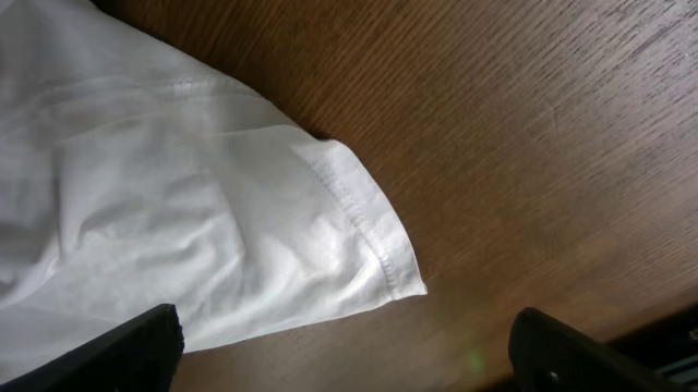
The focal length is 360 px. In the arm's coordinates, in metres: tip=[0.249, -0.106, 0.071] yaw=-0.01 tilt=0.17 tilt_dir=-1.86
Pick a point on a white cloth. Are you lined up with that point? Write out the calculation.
White cloth: pixel (180, 203)
Spot straight below the gripper: (355, 175)
Gap right in the image: about -0.081 m
Gap up in the image: about -0.014 m
Image right, in the arm's axes = (cos(yaw), sin(yaw)) = (cos(-0.01), sin(-0.01)) = (1.000, -0.010)
Image up, in the arm's axes = (-sin(yaw), cos(yaw)) = (0.010, 1.000)
Move = gap right * image right + gap up * image up = -0.081 * (1.000, -0.010) + (-0.014) * (0.010, 1.000) = (-0.081, -0.013) m
Target = tip + move = (0.249, -0.106) + (-0.081, -0.013) = (0.168, -0.119) m
Distance to move = sqrt((-0.081)^2 + (-0.013)^2) = 0.082 m
Lined up (within 0.02 m)? 0.082 >= 0.02, so no
